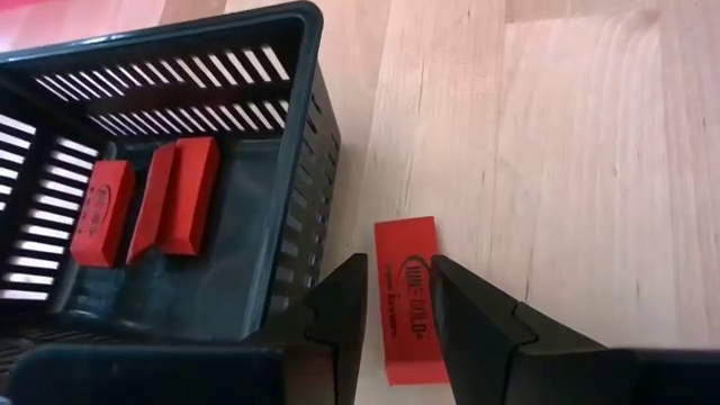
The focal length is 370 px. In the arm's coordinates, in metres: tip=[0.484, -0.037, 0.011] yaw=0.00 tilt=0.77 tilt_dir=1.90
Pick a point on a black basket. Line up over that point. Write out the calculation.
Black basket: pixel (242, 225)
Where the gripper would land: (403, 274)
Offset right in the picture ≈ -0.068 m
Offset up in the picture ≈ 0.025 m
Picture right, in the arm's axes = (cos(yaw), sin(yaw)) = (cos(0.00), sin(0.00)) = (1.000, 0.000)
Picture up, in the arm's axes = (-sin(yaw), cos(yaw)) = (0.000, 1.000)
Move = offset right * picture right + offset up * picture up = -0.068 * (1.000, 0.000) + 0.025 * (0.000, 1.000) = (-0.068, 0.025) m
New position = tip + move = (0.484, -0.037) + (-0.068, 0.025) = (0.416, -0.012) m
Length of the move = sqrt((-0.068)^2 + 0.025^2) = 0.072 m
Already lined up (within 0.02 m)? 0.072 >= 0.02, so no
